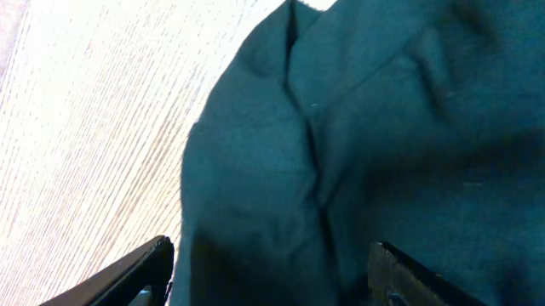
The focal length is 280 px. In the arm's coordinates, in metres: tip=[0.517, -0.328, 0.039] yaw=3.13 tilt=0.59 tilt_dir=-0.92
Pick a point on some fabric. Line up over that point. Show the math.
Fabric: pixel (366, 143)
Spot straight below the gripper: (299, 227)
Offset right in the image ~ 0.029 m
Offset up in the image ~ 0.038 m
Image right, in the arm's axes = (cos(yaw), sin(yaw)) = (cos(3.13), sin(3.13)) = (-1.000, 0.012)
Image up, in the arm's axes = (-sin(yaw), cos(yaw)) = (-0.012, -1.000)
Move = offset right * image right + offset up * image up = 0.029 * (-1.000, 0.012) + 0.038 * (-0.012, -1.000) = (-0.029, -0.038) m
Target = tip + move = (0.517, -0.328) + (-0.029, -0.038) = (0.488, -0.366) m
Length of the move = sqrt((-0.029)**2 + (-0.038)**2) = 0.048 m
Lined up to begin with (within 0.02 m)? 0.048 >= 0.02, so no
